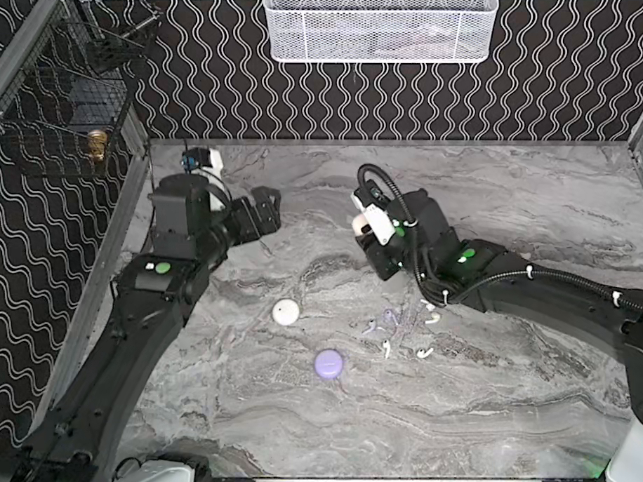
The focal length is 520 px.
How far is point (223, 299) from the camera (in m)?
0.980
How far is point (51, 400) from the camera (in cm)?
91.1
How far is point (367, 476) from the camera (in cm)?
79.6
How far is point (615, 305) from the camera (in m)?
0.508
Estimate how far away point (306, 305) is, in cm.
97.2
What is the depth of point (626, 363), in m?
0.477
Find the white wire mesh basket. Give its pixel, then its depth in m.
(427, 24), 0.963 m
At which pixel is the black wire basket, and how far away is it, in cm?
(64, 97), 94.3 cm
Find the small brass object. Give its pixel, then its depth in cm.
(98, 138), 83.4 cm
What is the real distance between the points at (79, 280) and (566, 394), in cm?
92.5
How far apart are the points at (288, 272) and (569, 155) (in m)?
0.695
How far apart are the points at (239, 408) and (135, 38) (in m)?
0.669
